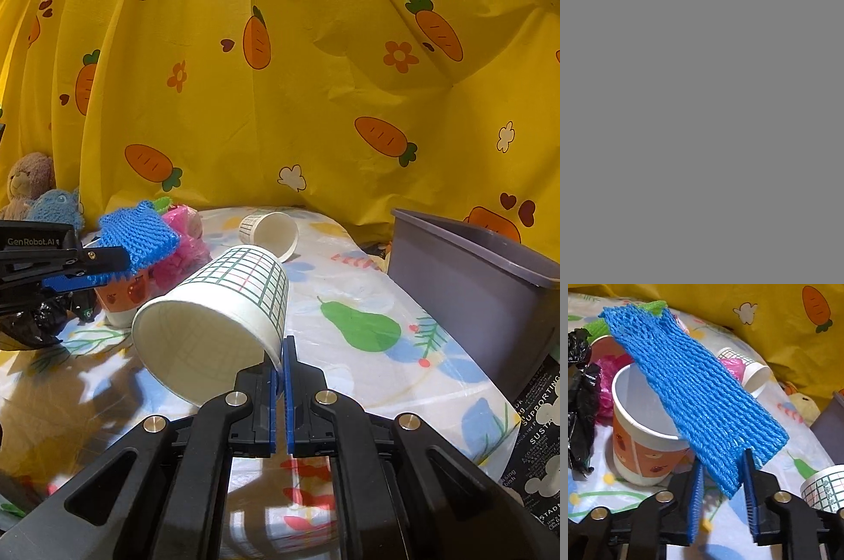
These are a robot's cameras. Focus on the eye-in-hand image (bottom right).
1. i need the depth for the orange printed paper cup at (642, 440)
A rough figure will do.
5 inches
2. Checking: how far is point (610, 387) from my camera right now? A rough figure will do.
7 inches
3. how far apart point (575, 286) and point (587, 376)
A rough figure will do.
14 inches
4. Need depth of point (590, 461) from the camera. A rough figure will do.
6 inches
5. Let me know the depth of point (815, 298). A rough figure will do.
19 inches
